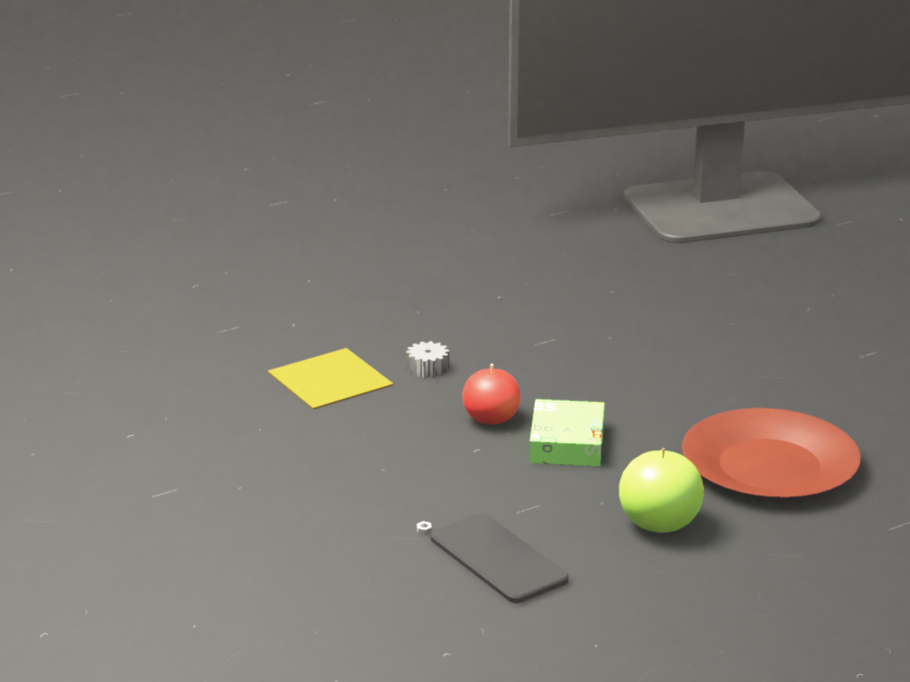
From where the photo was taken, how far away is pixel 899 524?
84.52 inches

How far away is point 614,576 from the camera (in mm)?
2063

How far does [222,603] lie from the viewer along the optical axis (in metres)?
2.023

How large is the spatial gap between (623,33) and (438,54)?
28.35 inches

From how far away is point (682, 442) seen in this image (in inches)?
88.64

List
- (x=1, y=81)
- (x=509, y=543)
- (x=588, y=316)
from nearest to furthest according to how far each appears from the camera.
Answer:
(x=509, y=543) → (x=588, y=316) → (x=1, y=81)

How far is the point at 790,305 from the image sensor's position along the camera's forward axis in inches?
101.50

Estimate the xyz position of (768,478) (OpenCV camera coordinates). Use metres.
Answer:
(0.317, 0.139, 2.217)

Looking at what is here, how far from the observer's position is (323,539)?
212.1cm

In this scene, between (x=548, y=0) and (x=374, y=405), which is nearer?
(x=374, y=405)

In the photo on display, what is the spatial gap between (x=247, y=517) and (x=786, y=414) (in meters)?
0.581

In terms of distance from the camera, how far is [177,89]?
3.218m

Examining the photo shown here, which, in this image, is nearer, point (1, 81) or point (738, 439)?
point (738, 439)

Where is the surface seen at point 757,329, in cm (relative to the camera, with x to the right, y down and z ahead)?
(34.9, -1.4, 252.4)

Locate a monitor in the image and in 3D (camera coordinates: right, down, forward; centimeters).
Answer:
(703, 87), at (31.0, -31.7, 273.7)

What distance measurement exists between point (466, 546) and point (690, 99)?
2.830ft

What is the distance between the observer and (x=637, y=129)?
2.737m

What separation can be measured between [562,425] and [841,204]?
29.34 inches

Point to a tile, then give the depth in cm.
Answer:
[330, 378], 240.9 cm
